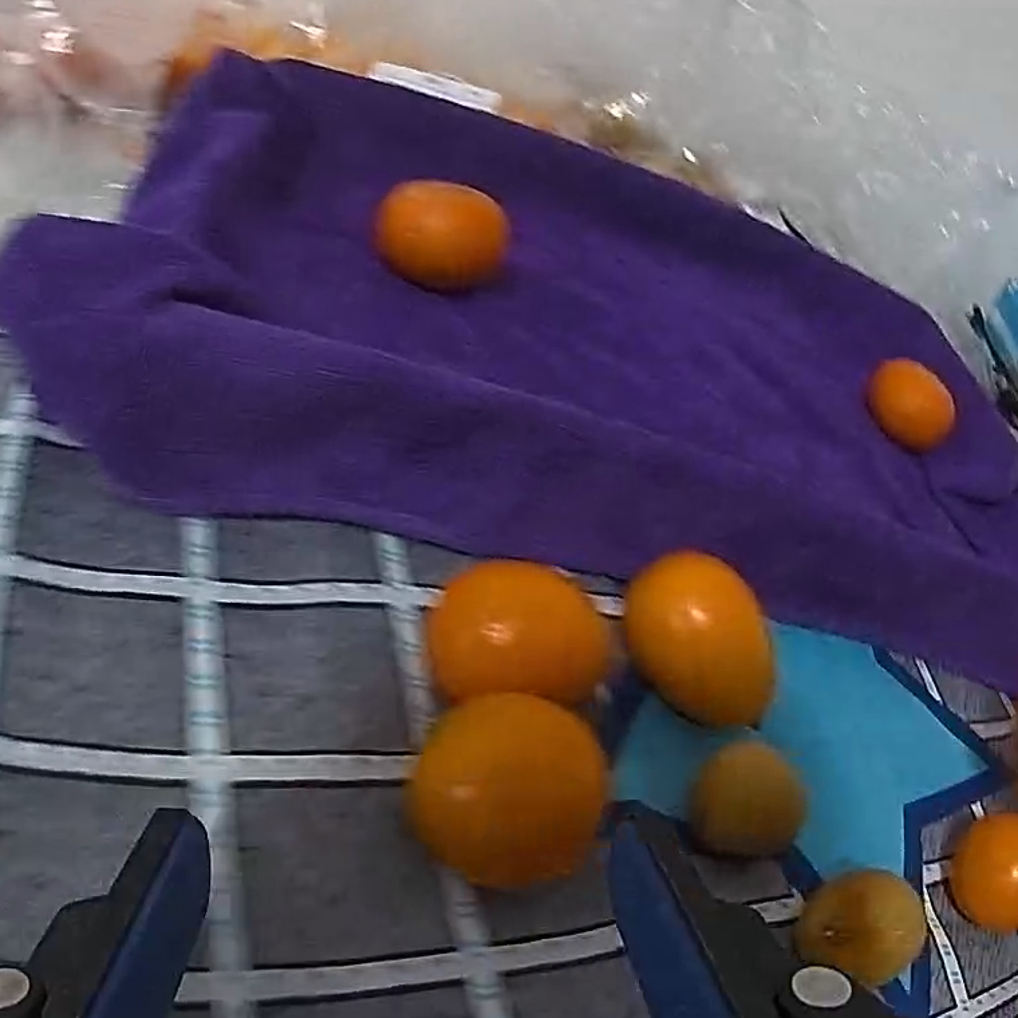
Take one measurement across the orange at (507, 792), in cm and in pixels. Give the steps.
Actual size ≈ 3.2 cm
Endpoints: (475, 882), (541, 699)
Size in pixels = sqrt((541 - 475)^2 + (882 - 699)^2) = 195 px
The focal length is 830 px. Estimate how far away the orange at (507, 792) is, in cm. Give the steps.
Distance from the camera = focal length * actual size / size in pixels = 830 * 3.2 / 195 = 13.6 cm
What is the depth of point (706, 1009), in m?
0.07
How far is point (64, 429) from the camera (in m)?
0.16
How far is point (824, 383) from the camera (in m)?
0.30
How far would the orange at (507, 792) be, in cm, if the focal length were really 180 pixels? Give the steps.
Distance from the camera = focal length * actual size / size in pixels = 180 * 3.2 / 195 = 3.0 cm
